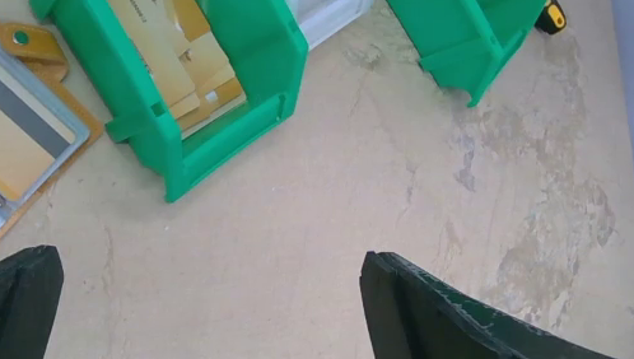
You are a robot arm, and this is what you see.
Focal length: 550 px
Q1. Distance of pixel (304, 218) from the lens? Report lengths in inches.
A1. about 17.3 inches

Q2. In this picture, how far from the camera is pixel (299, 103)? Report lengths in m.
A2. about 0.448 metres

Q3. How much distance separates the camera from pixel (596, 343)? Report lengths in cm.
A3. about 68.3 centimetres

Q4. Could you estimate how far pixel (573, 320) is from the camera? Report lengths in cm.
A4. about 65.9 centimetres

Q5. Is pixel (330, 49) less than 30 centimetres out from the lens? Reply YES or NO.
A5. NO

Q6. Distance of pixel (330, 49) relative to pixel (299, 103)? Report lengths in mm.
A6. about 63 millimetres

